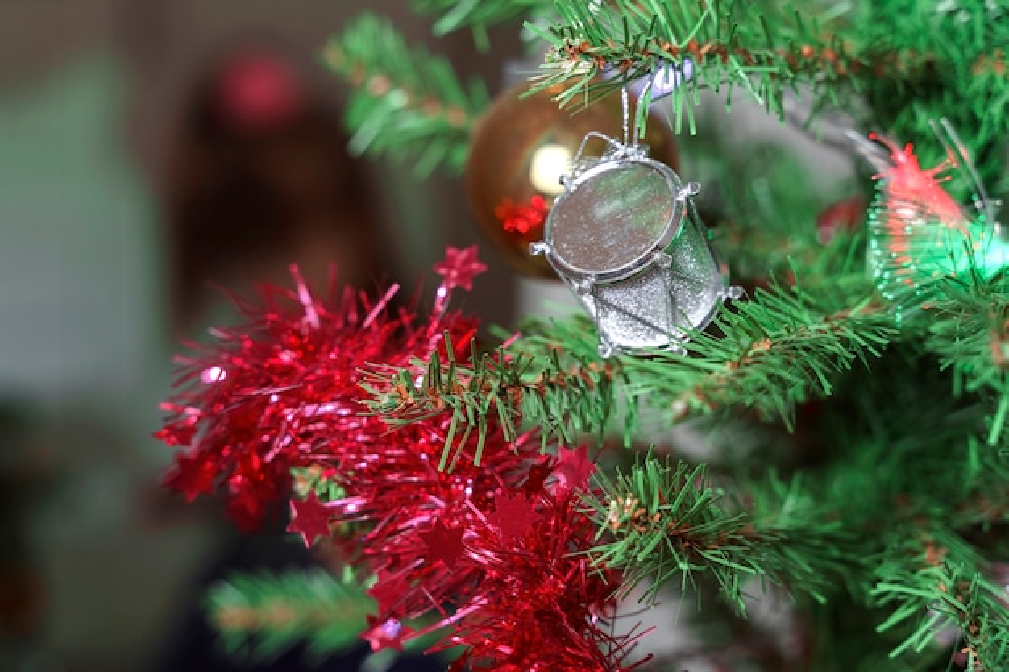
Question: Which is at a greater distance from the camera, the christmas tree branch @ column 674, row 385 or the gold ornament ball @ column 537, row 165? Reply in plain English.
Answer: Between the christmas tree branch @ column 674, row 385 and the gold ornament ball @ column 537, row 165, the more distant from the lens is the gold ornament ball.

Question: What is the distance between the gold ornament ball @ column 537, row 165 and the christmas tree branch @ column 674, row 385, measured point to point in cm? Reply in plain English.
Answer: Measured in 3D, the distance from the gold ornament ball @ column 537, row 165 to the christmas tree branch @ column 674, row 385 is 9.0 cm.

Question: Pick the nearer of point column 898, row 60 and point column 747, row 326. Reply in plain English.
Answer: Between point column 898, row 60 and point column 747, row 326, the lens is nearest to point column 747, row 326.

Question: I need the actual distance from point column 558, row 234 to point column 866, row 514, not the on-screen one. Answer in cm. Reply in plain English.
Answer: The distance from point column 558, row 234 to point column 866, row 514 is 14.0 cm.

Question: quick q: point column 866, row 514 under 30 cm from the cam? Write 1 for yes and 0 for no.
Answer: 0

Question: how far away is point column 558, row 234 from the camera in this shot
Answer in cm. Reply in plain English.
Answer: Point column 558, row 234 is at a depth of 38.5 cm.

